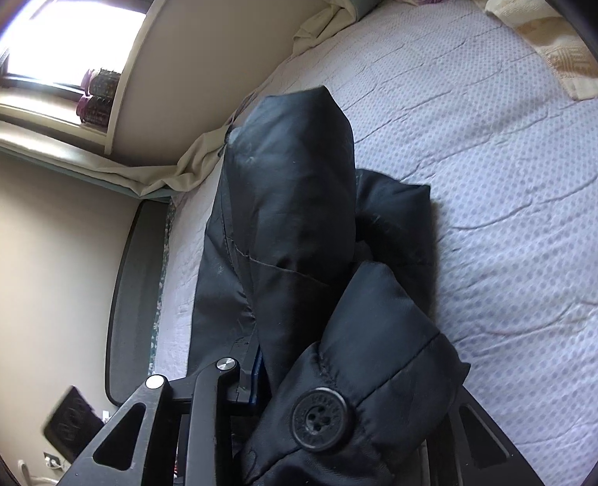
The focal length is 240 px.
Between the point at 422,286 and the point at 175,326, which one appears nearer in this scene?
the point at 422,286

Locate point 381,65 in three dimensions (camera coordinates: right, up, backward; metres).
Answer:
(0.107, 0.237, -0.237)

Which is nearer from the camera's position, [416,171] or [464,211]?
[464,211]

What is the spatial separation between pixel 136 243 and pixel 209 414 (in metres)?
1.263

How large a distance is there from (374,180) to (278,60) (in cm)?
67.5

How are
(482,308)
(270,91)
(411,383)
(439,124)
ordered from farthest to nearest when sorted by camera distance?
(270,91) > (439,124) > (482,308) > (411,383)

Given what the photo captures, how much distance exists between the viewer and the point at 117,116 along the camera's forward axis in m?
0.653

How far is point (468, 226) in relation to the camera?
0.125 metres

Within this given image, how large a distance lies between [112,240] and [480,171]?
1.357 meters

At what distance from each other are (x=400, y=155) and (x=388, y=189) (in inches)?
1.99

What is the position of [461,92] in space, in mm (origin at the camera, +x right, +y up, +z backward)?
(141, 135, -142)

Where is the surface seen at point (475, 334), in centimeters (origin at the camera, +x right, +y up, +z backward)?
(10.1, -5.0, -10.2)

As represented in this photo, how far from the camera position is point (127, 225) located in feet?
3.358

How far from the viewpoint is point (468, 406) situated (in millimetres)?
44

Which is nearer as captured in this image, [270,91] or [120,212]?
[270,91]

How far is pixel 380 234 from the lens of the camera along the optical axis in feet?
0.471

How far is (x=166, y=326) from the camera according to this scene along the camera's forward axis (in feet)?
2.459

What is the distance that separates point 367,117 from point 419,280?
189mm

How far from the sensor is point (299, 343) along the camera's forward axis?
0.077m

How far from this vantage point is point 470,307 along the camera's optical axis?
11.1cm

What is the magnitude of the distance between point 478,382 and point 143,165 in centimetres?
127.3

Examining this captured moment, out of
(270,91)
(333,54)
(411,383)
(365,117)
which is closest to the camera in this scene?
(411,383)

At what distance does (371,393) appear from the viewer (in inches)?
1.79
